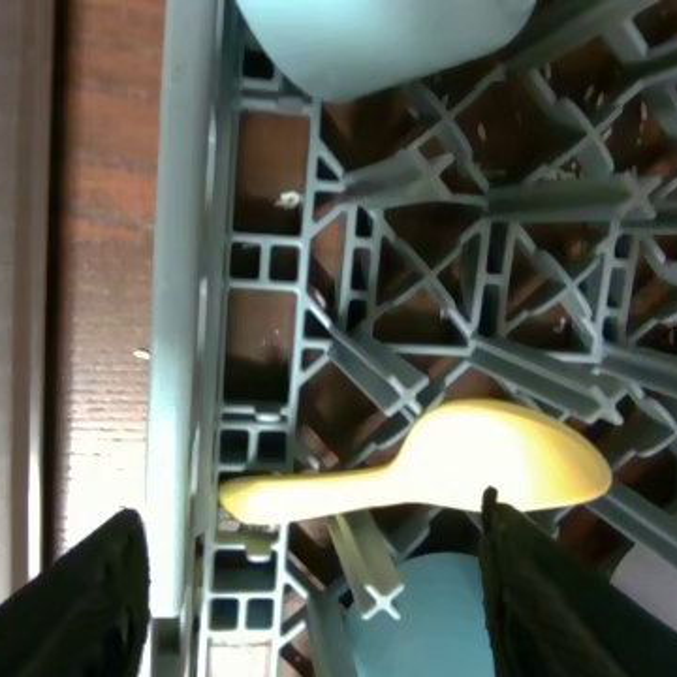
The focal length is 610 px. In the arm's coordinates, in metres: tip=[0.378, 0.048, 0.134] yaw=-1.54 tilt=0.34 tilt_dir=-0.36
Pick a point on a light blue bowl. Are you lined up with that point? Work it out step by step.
Light blue bowl: at (427, 645)
Where the gripper would land: (255, 387)
Error right in the picture ≈ 0.053 m
Error up in the picture ≈ -0.078 m
Picture right, in the arm's axes = (cos(yaw), sin(yaw)) = (cos(-1.54), sin(-1.54)) = (0.031, -1.000)
Picture up, in the arm's axes = (-sin(yaw), cos(yaw)) = (1.000, 0.031)
Move = error right * picture right + error up * picture up = 0.053 * (0.031, -1.000) + (-0.078) * (1.000, 0.031) = (-0.076, -0.055) m
Target = tip + move = (0.378, 0.048) + (-0.076, -0.055) = (0.302, -0.007) m
Distance to move = sqrt((-0.076)^2 + (-0.055)^2) = 0.094 m
Lined up (within 0.02 m)? 0.094 >= 0.02, so no
